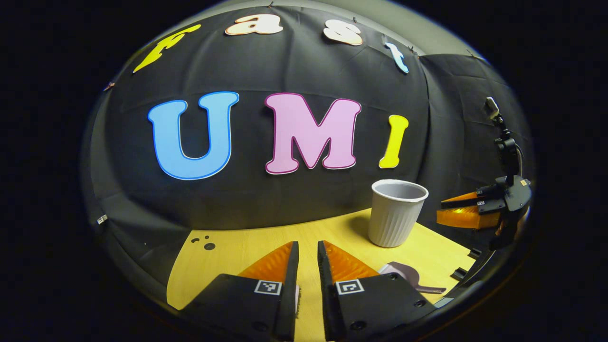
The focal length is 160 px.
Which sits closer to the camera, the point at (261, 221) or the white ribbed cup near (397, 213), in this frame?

The white ribbed cup near (397, 213) is nearer.

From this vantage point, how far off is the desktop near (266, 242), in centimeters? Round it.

Its depth is about 46 centimeters.

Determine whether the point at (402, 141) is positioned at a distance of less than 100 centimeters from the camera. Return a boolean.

true

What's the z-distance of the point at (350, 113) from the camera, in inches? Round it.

16 inches from the camera.

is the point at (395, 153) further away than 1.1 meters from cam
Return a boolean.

false

